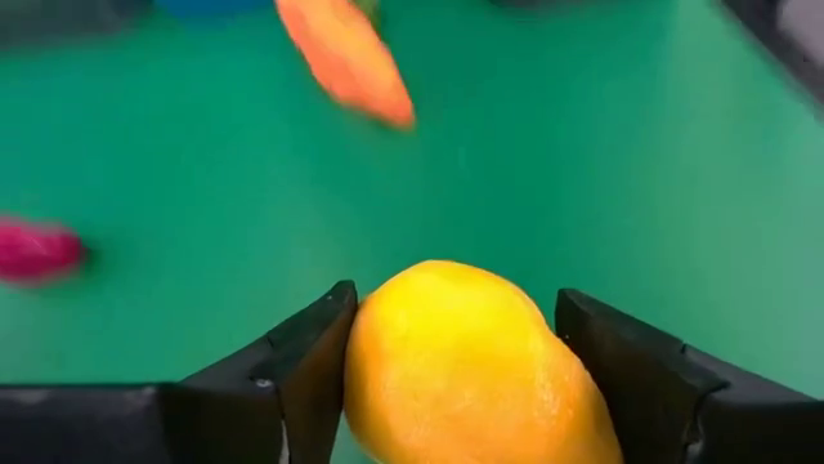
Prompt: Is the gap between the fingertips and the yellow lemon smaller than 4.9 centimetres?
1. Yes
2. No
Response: 1. Yes

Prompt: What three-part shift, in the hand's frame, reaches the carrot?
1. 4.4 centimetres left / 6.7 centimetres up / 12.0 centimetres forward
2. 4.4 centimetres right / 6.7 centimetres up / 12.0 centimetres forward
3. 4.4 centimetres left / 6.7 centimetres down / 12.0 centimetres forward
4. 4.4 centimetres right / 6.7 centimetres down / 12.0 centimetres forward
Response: 1. 4.4 centimetres left / 6.7 centimetres up / 12.0 centimetres forward

